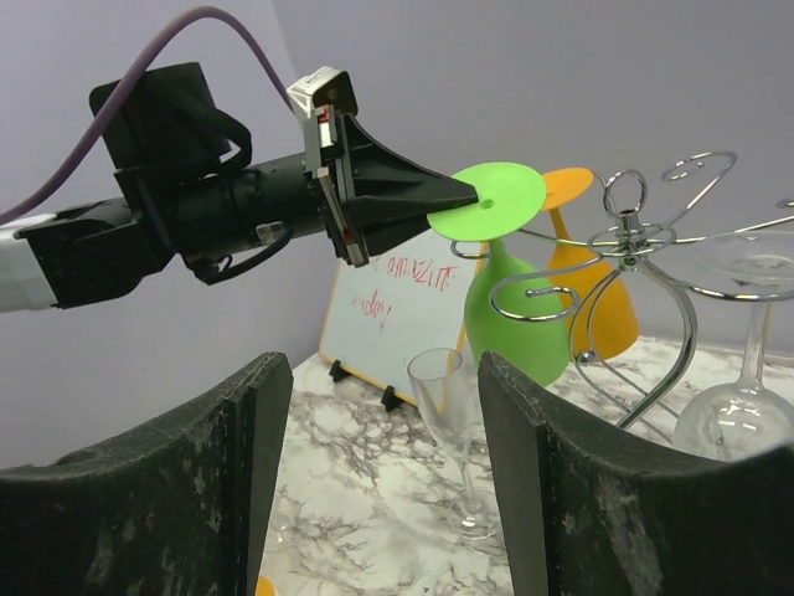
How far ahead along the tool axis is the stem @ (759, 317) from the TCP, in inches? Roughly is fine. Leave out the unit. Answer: 3
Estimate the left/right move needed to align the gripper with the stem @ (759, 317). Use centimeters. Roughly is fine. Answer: right by 19
